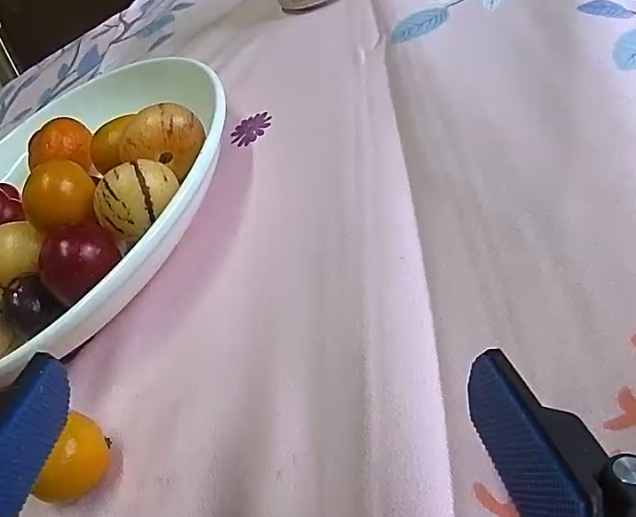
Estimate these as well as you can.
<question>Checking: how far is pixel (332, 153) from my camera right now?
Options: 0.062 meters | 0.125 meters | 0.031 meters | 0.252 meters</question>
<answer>0.252 meters</answer>
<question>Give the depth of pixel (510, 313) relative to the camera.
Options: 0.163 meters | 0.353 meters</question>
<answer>0.163 meters</answer>
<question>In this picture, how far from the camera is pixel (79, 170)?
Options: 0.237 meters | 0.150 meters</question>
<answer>0.237 meters</answer>
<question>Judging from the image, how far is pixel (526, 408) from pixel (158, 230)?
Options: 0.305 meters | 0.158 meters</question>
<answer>0.158 meters</answer>
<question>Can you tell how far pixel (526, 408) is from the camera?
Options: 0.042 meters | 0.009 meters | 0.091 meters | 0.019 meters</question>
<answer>0.091 meters</answer>
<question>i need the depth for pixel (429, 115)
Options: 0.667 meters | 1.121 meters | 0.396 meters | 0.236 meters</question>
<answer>0.236 meters</answer>
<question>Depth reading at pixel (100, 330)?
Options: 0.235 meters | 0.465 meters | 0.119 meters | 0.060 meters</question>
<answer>0.235 meters</answer>
